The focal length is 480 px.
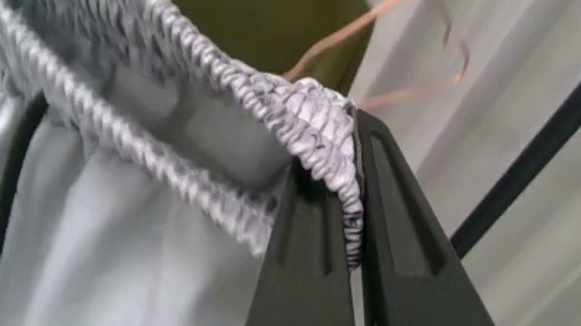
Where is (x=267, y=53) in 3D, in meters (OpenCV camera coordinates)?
(-0.024, -0.114, 0.486)

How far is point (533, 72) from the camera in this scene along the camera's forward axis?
36.54 inches

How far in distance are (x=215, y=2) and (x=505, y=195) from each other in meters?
0.313

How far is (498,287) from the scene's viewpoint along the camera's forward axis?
1.167 m

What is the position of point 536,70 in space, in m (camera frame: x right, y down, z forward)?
(0.493, -0.185, 0.926)

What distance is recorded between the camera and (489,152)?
1.032 m

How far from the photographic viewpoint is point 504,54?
0.914 meters

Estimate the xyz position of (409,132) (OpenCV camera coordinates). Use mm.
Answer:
(261, -68, 1034)

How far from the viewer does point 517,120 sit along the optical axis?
0.982m

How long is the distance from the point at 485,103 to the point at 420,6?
0.246 m

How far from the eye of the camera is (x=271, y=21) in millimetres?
470

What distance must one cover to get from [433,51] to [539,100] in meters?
0.238

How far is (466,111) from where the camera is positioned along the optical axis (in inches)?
38.91

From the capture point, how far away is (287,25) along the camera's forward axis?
479mm

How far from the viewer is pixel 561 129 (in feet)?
1.206
